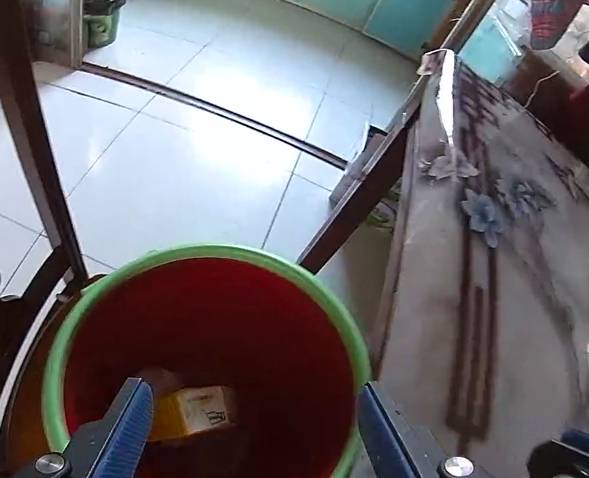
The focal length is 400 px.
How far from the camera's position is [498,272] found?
322 millimetres

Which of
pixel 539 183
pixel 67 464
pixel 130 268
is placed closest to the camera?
pixel 67 464

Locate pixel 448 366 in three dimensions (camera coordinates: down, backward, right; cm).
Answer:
(8.4, -24.9, 10.8)

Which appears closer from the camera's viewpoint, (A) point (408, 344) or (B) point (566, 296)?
(A) point (408, 344)

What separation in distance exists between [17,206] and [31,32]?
0.87 meters

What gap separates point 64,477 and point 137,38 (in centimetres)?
191.9

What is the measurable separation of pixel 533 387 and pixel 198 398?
29.8cm

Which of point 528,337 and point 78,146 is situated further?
point 78,146

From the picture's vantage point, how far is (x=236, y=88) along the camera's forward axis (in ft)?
5.07

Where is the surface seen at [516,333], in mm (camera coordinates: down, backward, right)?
(74, -293, 191)

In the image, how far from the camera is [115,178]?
1.11 m

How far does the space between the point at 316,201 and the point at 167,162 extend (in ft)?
1.67

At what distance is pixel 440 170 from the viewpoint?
38.9 centimetres

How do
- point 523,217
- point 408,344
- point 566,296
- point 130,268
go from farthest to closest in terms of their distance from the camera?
1. point 523,217
2. point 566,296
3. point 130,268
4. point 408,344

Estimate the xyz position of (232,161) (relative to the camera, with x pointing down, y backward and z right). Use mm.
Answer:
(-262, -1303, -202)

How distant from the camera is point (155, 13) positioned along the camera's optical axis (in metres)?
1.74

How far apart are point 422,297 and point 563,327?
0.607ft

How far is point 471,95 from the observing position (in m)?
0.52

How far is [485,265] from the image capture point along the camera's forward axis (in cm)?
32.0

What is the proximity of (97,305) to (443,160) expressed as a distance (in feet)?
1.19

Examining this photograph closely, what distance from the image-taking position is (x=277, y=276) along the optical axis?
32.8cm

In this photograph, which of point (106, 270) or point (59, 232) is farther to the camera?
point (106, 270)

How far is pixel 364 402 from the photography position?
0.11 meters
